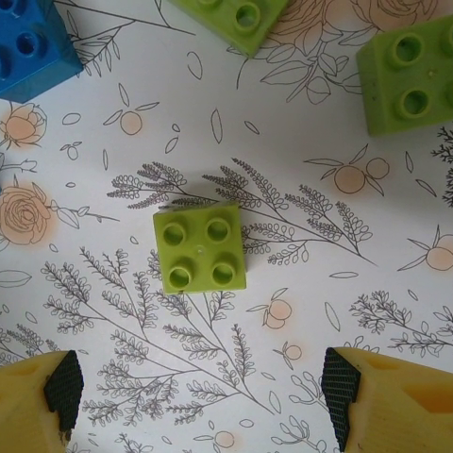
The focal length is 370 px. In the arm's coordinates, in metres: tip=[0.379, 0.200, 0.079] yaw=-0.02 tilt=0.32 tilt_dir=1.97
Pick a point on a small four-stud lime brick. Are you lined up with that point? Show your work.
Small four-stud lime brick: at (200, 247)
Going straight down, the gripper lands at: (220, 287)
Offset right in the image ≈ -0.006 m
Offset up in the image ≈ 0.021 m
Image right, in the arm's axes = (cos(yaw), sin(yaw)) = (cos(-0.02), sin(-0.02)) = (1.000, -0.020)
Image up, in the arm's axes = (-sin(yaw), cos(yaw)) = (0.020, 1.000)
Move = offset right × image right + offset up × image up = -0.006 × (1.000, -0.020) + 0.021 × (0.020, 1.000) = (-0.006, 0.021) m
Target = tip + move = (0.379, 0.200) + (-0.006, 0.021) = (0.373, 0.221) m
Distance to move = √((-0.006)² + 0.021²) = 0.022 m
Lined up (within 0.02 m)? 0.022 ≥ 0.02, so no
